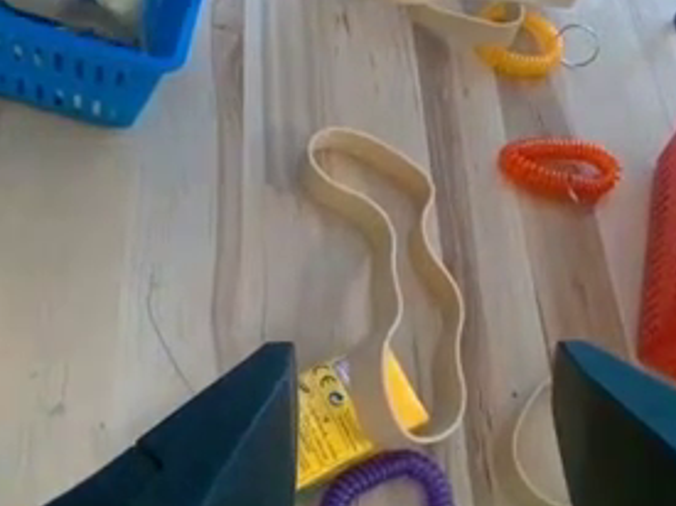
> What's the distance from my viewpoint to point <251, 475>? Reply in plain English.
Around 7.7 centimetres.
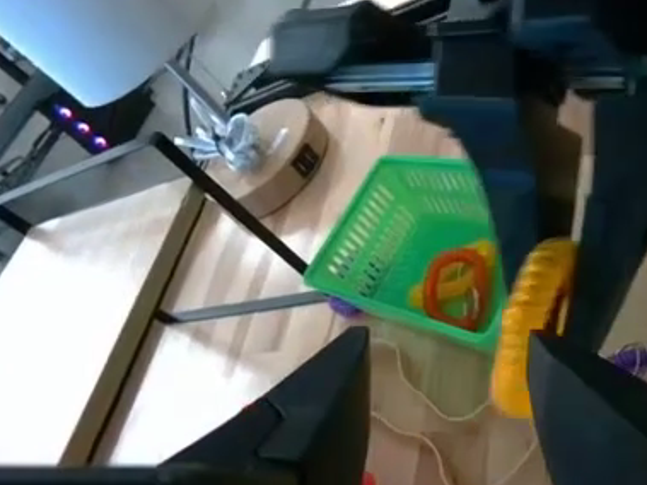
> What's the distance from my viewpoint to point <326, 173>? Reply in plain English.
Around 54.7 centimetres.
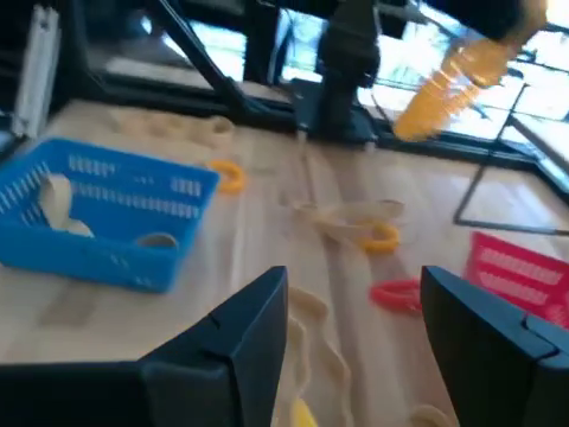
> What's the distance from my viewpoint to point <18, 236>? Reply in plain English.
Around 27.9 centimetres.
